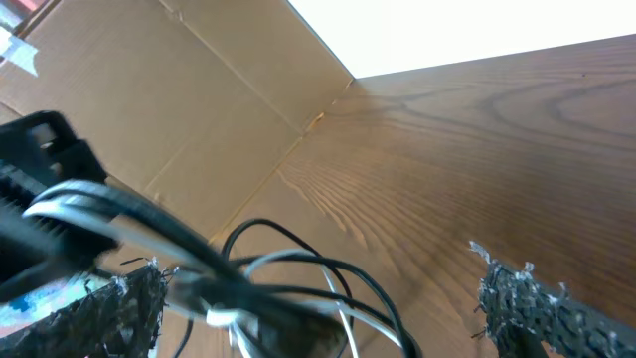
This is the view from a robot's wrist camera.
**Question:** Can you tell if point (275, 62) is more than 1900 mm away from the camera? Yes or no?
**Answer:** No.

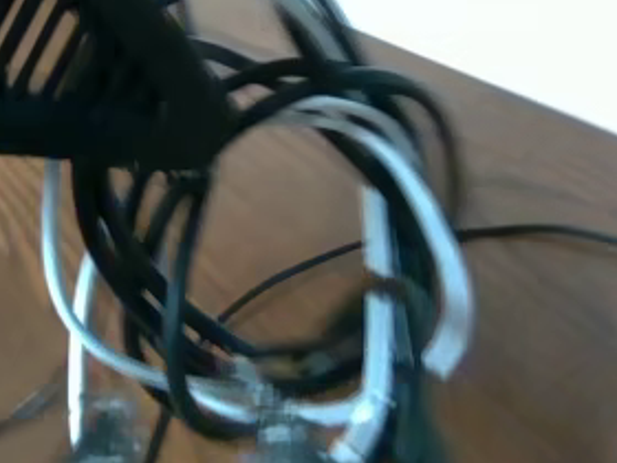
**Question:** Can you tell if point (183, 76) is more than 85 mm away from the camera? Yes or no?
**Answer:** Yes.

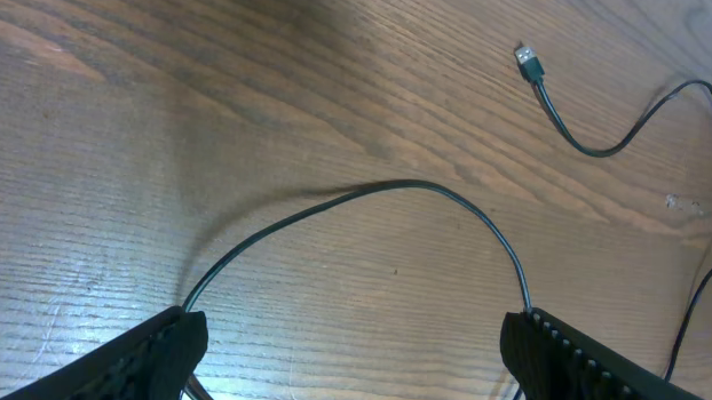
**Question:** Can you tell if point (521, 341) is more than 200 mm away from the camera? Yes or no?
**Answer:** No.

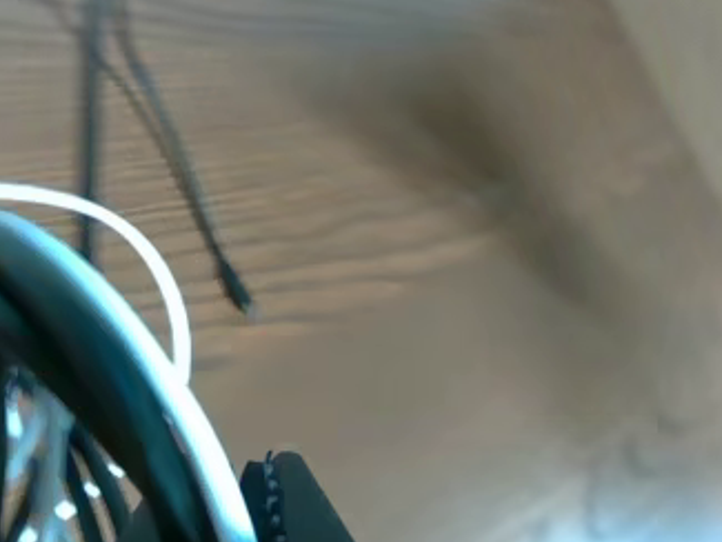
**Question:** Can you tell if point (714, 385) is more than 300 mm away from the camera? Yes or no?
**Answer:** Yes.

